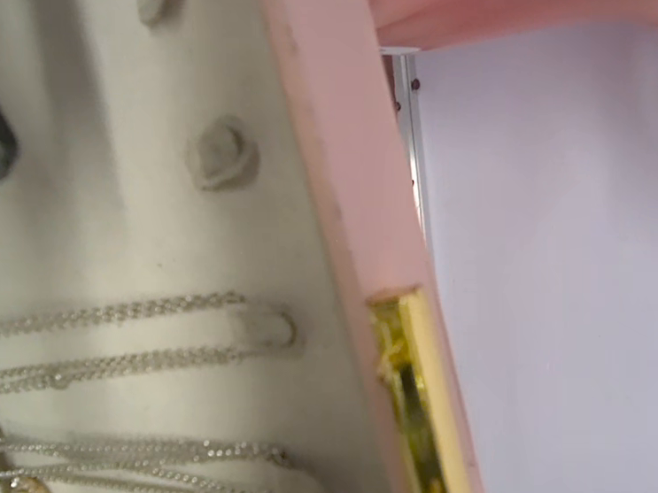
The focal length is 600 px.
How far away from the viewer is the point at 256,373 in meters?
0.096

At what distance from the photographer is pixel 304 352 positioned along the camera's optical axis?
8.9cm

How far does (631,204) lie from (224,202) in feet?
1.103

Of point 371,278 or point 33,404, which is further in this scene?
point 33,404

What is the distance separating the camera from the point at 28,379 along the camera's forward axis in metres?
0.127

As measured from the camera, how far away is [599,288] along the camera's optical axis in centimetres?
37.7

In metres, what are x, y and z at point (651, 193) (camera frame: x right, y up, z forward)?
(0.190, 0.028, 0.356)

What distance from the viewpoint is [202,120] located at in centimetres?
8.9

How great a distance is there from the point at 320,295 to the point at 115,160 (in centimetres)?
4.5

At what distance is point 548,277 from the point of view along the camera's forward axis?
39.7 cm

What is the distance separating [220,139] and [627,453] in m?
0.376

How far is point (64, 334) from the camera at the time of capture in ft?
0.391

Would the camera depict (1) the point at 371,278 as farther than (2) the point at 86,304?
No

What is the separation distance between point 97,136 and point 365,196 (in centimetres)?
5.2

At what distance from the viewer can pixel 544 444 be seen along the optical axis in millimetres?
405

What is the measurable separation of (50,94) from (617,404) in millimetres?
374

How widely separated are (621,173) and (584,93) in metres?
0.051

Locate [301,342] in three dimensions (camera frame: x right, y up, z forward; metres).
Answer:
(-0.004, -0.014, 0.088)

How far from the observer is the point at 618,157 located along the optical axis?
0.366 metres

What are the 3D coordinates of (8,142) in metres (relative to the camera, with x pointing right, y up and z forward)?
(-0.039, 0.012, 0.073)
